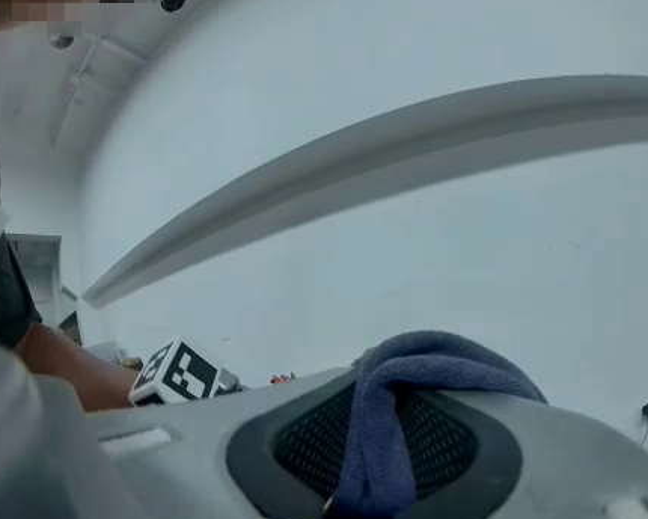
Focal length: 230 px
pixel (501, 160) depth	467 mm
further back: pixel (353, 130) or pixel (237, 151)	pixel (237, 151)
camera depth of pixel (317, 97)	555 mm
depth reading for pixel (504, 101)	397 mm
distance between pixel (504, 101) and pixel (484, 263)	448 mm
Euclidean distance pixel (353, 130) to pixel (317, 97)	151 mm
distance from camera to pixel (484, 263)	498 mm
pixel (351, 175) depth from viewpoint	678 mm
